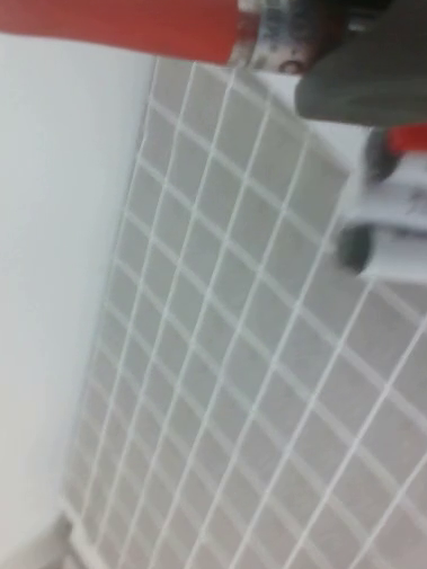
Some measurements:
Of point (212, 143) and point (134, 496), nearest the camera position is point (212, 143).
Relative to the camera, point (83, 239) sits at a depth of 609mm.
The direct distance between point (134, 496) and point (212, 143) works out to 413mm.
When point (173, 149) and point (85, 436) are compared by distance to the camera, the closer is point (173, 149).
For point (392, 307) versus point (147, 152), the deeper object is point (147, 152).
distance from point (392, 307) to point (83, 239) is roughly 314mm
